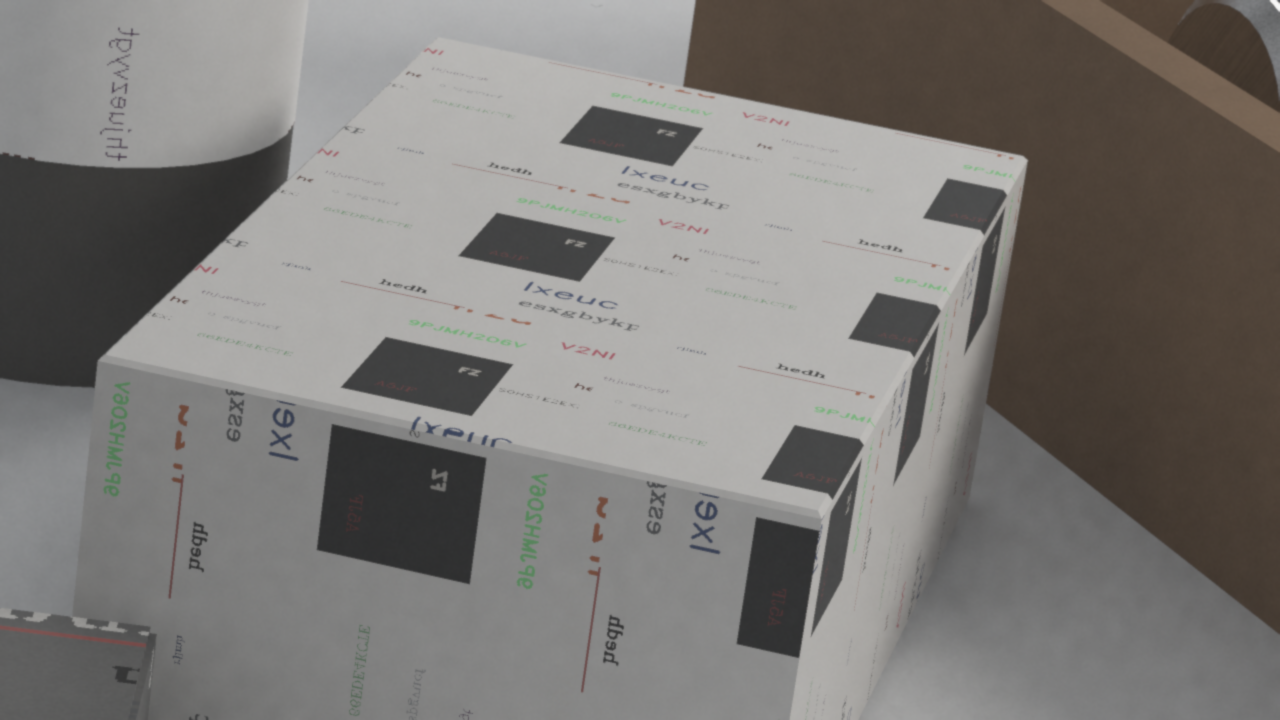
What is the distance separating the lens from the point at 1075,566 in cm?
81.4

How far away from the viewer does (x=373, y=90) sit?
998 millimetres

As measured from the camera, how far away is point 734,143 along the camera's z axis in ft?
2.615

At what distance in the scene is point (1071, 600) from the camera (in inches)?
31.52

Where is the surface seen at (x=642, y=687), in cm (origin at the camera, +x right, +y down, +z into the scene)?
(0.0, 4.5, 67.1)

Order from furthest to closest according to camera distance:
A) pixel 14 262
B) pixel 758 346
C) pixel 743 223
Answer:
pixel 14 262, pixel 743 223, pixel 758 346

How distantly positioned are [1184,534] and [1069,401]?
0.041 metres

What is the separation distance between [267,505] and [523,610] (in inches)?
1.52

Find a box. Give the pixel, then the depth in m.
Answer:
(554,410), 0.678 m

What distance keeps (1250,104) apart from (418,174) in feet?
0.483

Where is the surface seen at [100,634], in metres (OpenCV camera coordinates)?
(-0.075, 0.038, 0.674)

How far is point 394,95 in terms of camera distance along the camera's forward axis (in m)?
0.797

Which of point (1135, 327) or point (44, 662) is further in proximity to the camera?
point (1135, 327)

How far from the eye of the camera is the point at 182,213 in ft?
2.703

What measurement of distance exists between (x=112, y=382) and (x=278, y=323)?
0.099ft

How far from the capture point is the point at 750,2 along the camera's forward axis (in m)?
0.952

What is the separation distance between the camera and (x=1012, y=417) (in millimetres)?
871

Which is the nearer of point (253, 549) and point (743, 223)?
point (253, 549)
